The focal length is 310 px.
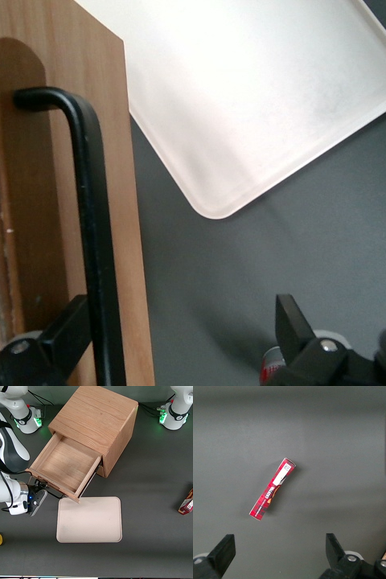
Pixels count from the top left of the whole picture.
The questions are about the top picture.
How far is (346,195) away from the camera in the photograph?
0.335m

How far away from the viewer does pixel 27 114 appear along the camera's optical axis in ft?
0.477

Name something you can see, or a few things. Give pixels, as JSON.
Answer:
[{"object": "long black wire handle", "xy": [97, 240]}]

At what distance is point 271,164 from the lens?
0.355 m

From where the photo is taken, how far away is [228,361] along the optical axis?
0.393m

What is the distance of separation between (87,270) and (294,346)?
82 mm

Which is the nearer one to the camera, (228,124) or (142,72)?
(228,124)

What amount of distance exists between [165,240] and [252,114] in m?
0.190

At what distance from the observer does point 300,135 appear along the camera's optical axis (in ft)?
1.124

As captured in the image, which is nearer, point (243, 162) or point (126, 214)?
point (126, 214)

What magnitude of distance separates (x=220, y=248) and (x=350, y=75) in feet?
0.796

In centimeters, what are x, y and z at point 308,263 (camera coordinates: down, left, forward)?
(8.2, -13.3, 35.4)

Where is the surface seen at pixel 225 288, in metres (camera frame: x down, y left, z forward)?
(0.120, -0.041, 0.385)

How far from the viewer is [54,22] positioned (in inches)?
6.84

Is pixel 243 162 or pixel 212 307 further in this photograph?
pixel 212 307

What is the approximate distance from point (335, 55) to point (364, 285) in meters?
0.253

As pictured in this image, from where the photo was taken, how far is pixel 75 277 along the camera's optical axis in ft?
0.548

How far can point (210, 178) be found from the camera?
376mm
